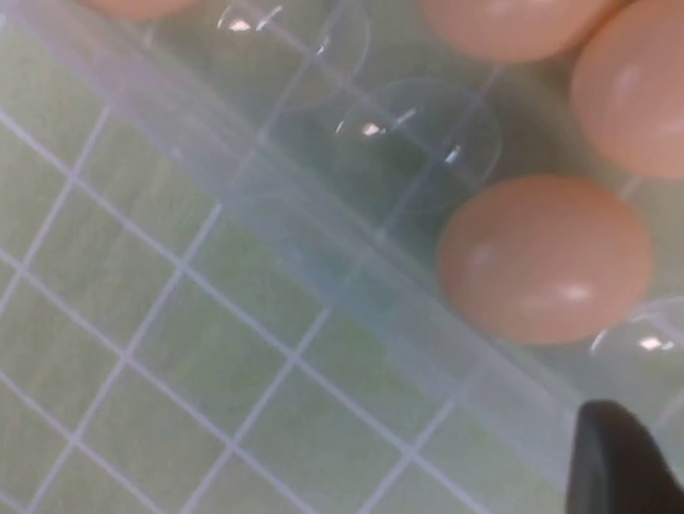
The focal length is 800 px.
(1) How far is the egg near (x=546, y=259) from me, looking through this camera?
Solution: 194mm
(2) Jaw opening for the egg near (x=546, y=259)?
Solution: 52mm
